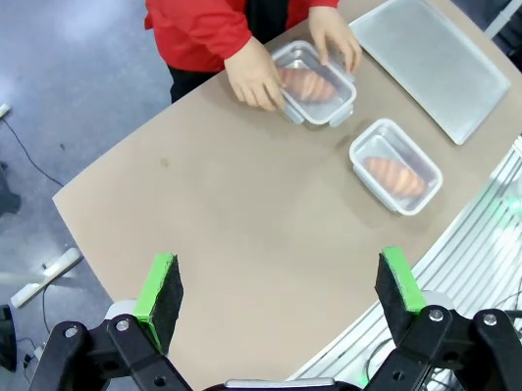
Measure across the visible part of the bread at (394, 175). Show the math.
Actual size ≈ 6.4 cm
Endpoints: (384, 188), (403, 164)
Apparent size = √((403 − 384)² + (188 − 164)²) = 31 px
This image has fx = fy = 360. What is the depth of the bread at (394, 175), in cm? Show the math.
Distance = focal length × actual size ÷ apparent size = 360 × 6.4 ÷ 31 = 74.3 cm
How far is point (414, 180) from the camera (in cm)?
70.4
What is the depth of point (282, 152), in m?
0.74
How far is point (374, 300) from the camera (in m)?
0.66
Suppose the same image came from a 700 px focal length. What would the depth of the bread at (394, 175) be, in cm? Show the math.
Distance = focal length × actual size ÷ apparent size = 700 × 6.4 ÷ 31 = 144.5 cm
